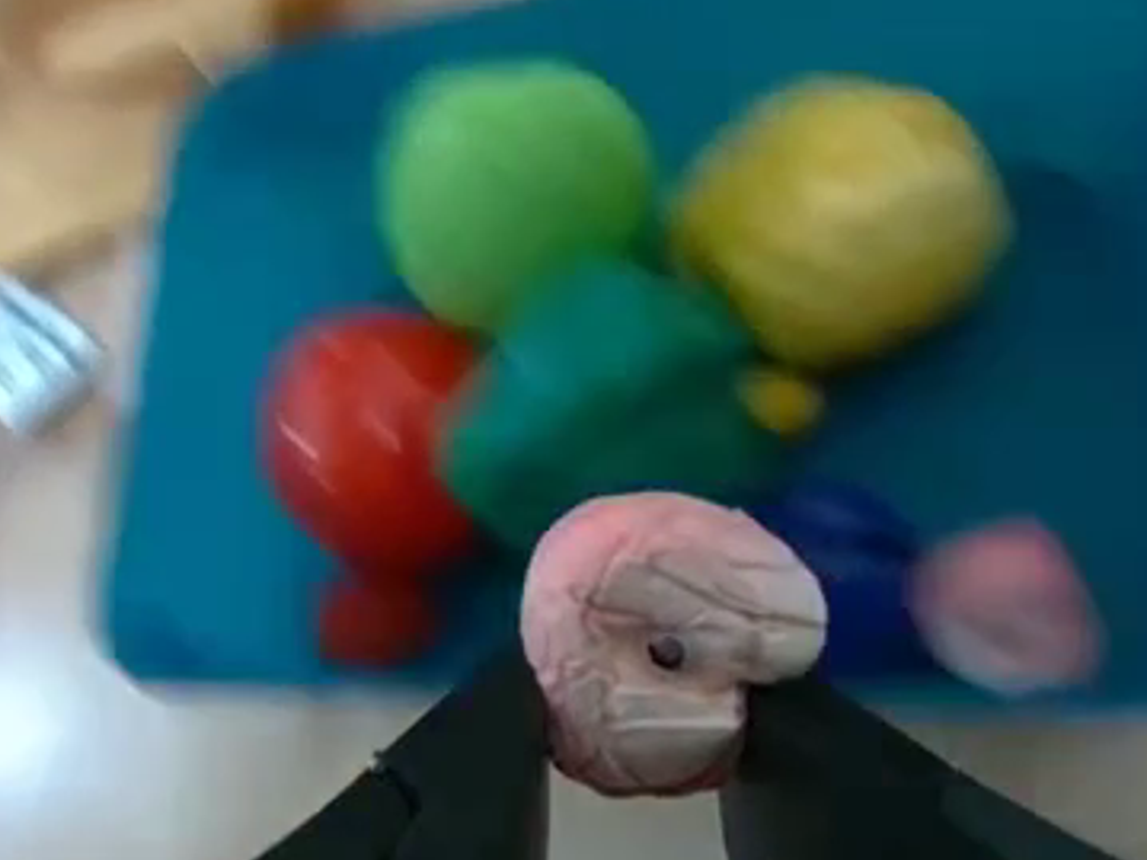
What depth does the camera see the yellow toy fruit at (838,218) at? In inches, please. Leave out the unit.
7.4

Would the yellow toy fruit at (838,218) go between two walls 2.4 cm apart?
nope

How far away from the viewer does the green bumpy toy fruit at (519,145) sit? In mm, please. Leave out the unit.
186

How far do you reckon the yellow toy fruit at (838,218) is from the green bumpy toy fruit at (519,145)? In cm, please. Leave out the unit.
5.9

